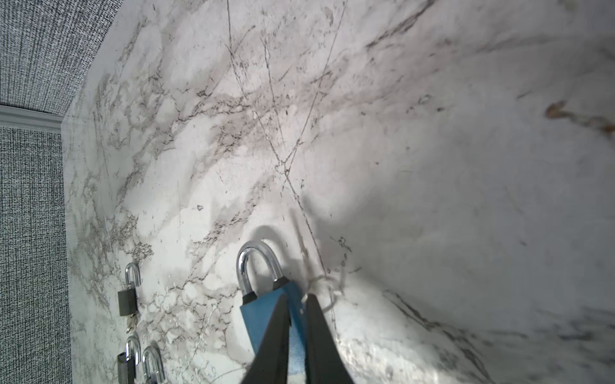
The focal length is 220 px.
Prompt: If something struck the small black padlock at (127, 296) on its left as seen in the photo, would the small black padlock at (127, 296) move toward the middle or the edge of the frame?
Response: the middle

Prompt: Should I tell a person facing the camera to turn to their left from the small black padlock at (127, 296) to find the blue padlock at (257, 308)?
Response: yes

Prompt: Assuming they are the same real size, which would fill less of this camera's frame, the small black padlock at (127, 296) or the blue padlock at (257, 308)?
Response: the small black padlock

